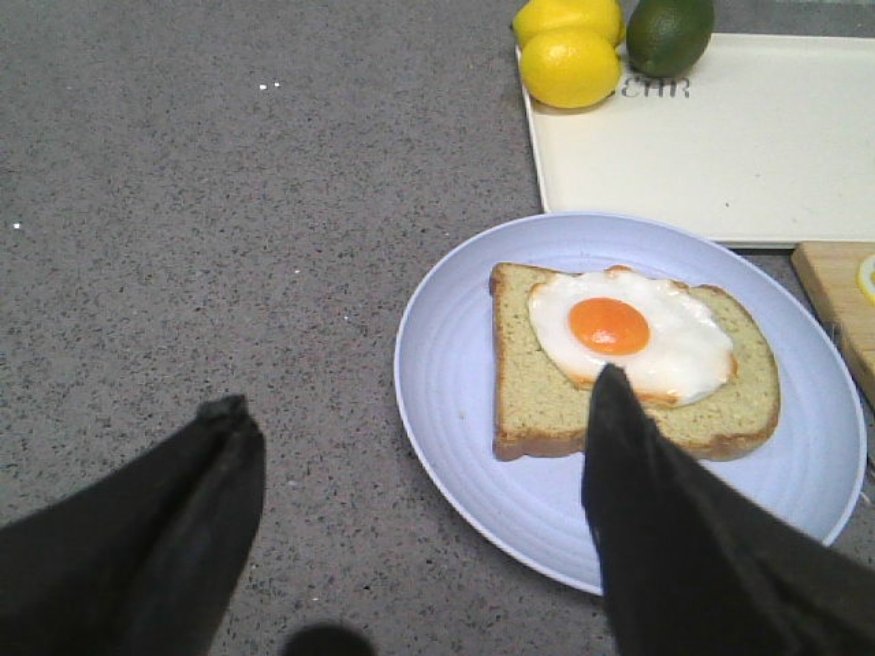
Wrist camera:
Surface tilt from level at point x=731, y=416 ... 3°
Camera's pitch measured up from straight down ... 39°
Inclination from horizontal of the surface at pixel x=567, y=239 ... 46°
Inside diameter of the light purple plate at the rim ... 0.21m
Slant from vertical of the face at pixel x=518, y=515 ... 69°
